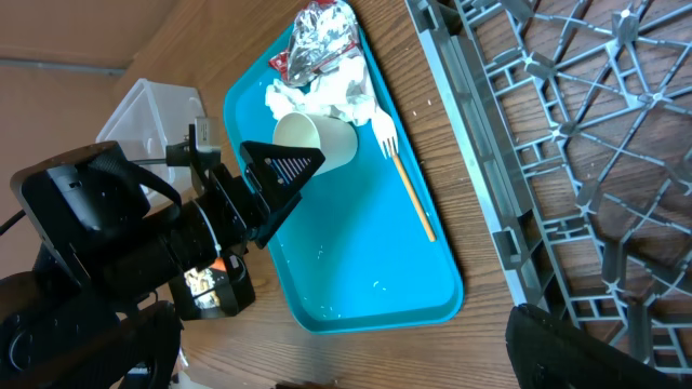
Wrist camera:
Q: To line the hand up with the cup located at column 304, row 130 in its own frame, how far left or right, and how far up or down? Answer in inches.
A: Shift 1.8 inches left and 1.2 inches down.
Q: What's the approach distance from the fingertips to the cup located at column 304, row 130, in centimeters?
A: 32.2 centimeters in the pointing direction.
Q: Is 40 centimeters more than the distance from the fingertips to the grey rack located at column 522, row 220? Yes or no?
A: Yes.
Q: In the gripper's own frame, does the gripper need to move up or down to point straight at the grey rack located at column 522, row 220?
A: You'd move down.
